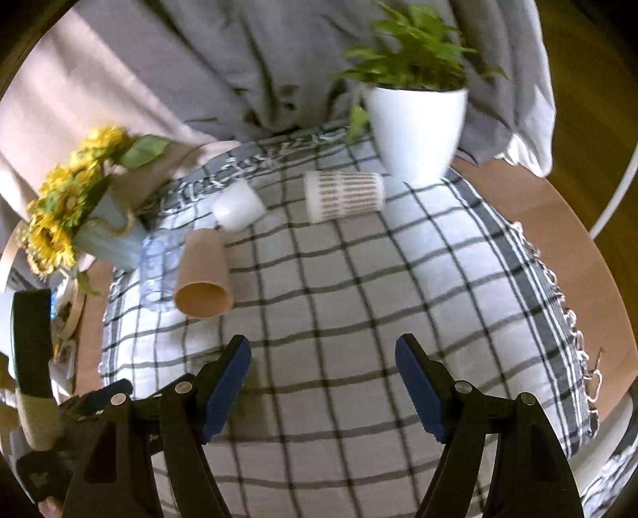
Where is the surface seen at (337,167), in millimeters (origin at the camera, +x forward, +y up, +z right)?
(380, 175, 27)

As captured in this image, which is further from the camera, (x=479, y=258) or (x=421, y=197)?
(x=421, y=197)

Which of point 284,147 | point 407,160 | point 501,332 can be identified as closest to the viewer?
point 501,332

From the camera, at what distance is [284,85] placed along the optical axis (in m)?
0.30

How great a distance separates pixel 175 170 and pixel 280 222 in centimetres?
31.2

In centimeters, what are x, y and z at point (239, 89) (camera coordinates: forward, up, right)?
(31.5, 31.3, -14.0)

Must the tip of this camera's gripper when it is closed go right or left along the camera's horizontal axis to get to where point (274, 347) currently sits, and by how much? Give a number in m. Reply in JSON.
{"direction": "left", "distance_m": 0.052}

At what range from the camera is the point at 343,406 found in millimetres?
207

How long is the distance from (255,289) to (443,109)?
31.3 cm

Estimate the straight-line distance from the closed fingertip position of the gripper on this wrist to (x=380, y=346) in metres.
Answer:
0.12

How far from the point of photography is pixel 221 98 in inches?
12.14

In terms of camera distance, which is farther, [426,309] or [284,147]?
[284,147]

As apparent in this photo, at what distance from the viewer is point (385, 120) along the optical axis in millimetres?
248

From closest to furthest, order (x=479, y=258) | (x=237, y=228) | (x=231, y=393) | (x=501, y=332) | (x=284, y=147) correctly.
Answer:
(x=231, y=393) → (x=501, y=332) → (x=479, y=258) → (x=237, y=228) → (x=284, y=147)

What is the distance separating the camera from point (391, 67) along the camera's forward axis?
7.90 inches

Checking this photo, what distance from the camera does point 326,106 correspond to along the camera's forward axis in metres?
0.36

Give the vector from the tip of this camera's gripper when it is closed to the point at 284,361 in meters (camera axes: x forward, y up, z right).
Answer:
(0.113, -0.055, -0.040)

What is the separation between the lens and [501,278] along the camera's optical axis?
227 millimetres

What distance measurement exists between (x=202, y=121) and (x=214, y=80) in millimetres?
137

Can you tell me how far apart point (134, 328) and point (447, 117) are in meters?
0.54

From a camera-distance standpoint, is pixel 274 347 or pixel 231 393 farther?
pixel 274 347

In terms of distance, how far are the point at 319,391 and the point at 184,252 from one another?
236mm

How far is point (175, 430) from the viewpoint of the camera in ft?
0.17

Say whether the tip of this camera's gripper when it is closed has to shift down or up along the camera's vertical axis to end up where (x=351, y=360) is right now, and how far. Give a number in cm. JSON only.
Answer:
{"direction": "down", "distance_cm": 4.9}

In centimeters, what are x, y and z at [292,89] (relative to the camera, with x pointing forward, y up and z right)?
(30.9, 29.3, -4.7)

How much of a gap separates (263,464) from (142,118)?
0.57 m

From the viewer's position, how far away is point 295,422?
8.17 inches
